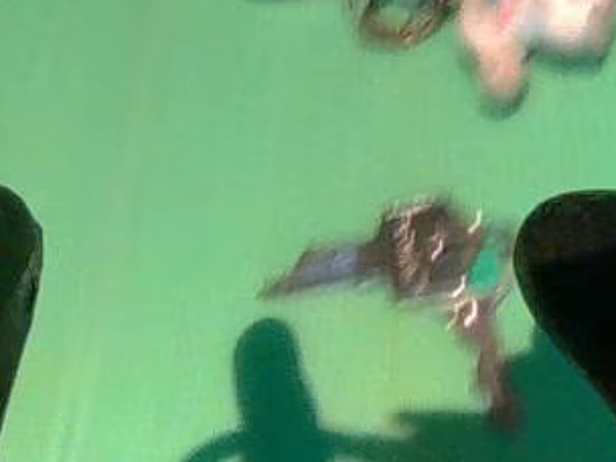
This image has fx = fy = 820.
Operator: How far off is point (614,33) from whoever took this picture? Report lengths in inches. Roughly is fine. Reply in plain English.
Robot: 8 inches from the camera.
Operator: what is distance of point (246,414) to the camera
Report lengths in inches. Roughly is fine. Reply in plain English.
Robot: Somewhere near 8 inches.
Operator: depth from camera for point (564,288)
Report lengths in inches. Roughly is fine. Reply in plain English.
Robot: Depth: 4 inches.
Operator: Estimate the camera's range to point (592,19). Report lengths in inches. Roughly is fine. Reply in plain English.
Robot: Roughly 8 inches.
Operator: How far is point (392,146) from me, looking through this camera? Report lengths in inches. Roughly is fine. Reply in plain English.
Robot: The depth is 8 inches.
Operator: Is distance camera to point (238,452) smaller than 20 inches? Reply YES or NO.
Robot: YES.
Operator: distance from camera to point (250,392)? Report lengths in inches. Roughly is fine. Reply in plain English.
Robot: The depth is 8 inches.
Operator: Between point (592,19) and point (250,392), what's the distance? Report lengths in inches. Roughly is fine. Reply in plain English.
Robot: roughly 5 inches
